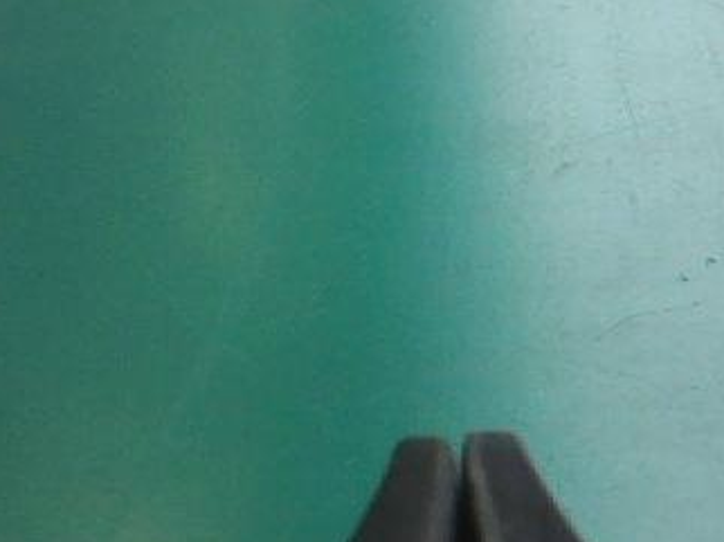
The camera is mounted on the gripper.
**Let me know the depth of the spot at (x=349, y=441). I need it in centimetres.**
34.6

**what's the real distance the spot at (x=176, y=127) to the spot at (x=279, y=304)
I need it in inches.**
5.3

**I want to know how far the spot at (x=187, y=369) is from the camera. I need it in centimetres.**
38.1

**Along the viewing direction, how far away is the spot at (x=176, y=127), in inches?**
19.5

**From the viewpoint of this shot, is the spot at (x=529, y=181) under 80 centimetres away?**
yes

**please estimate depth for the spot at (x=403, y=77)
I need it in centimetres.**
49.8

